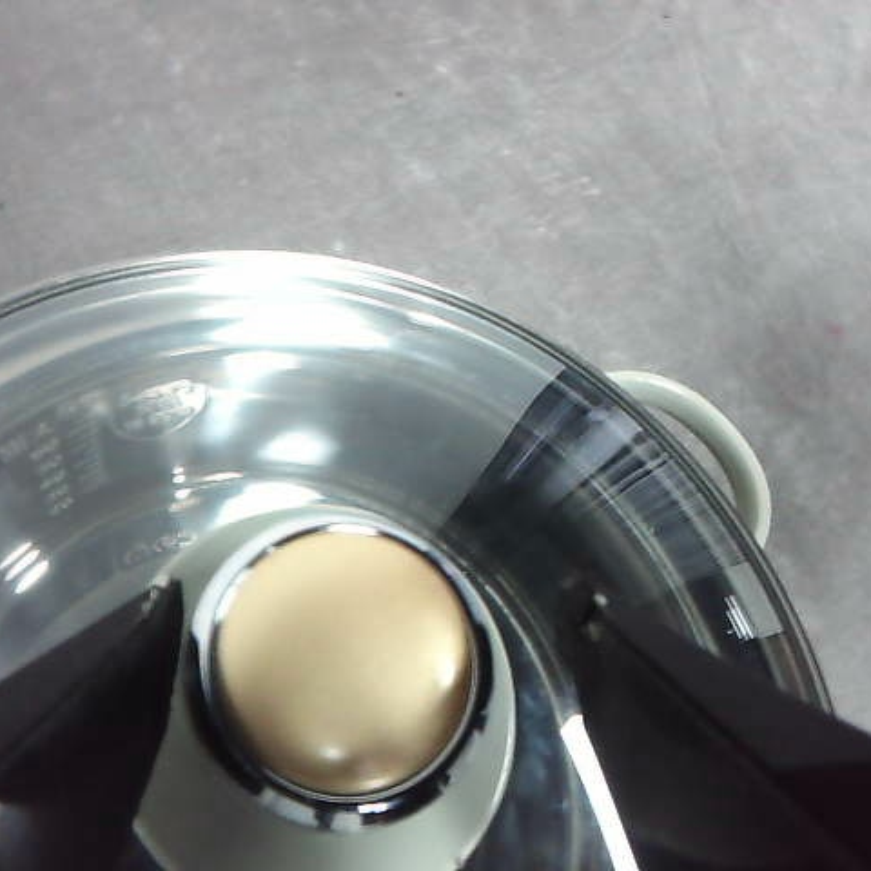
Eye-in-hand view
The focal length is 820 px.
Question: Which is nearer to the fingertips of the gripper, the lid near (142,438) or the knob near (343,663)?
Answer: The knob

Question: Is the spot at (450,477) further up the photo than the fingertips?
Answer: Yes

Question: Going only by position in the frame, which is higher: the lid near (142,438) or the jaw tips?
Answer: The lid near (142,438)

